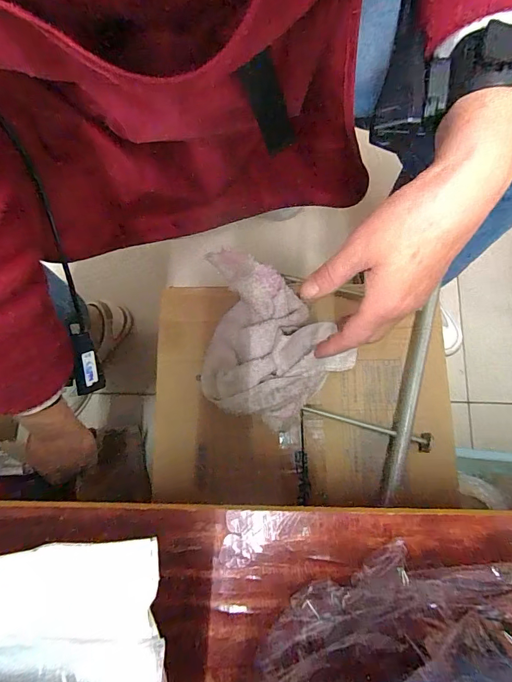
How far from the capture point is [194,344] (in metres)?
0.445

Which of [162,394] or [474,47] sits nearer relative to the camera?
[474,47]

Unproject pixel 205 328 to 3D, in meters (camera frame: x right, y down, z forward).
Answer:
(-0.058, -0.014, 0.446)

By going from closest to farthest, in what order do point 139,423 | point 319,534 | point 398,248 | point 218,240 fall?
1. point 319,534
2. point 398,248
3. point 139,423
4. point 218,240

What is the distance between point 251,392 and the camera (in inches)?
15.11

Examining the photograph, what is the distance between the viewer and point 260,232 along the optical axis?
2.485 feet

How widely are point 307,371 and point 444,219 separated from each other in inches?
7.55

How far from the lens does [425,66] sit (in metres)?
0.241

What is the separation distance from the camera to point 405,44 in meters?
0.262

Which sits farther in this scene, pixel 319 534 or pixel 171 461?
pixel 171 461

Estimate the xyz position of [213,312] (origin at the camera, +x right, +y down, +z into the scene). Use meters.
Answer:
(-0.049, -0.033, 0.448)

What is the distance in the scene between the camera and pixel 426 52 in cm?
23.9

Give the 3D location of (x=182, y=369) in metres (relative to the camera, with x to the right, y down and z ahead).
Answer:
(-0.083, 0.032, 0.441)

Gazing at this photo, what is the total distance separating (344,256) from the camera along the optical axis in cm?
25.2

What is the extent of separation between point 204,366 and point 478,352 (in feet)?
1.706

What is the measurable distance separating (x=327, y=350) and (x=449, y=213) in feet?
0.430

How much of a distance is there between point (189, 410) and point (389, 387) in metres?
0.222

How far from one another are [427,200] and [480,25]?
3.83 inches

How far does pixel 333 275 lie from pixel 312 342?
0.432 ft

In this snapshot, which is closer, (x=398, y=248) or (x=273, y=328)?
(x=398, y=248)

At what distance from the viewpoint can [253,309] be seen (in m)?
0.412

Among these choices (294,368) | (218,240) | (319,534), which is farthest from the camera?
(218,240)

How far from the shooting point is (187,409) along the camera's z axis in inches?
16.97
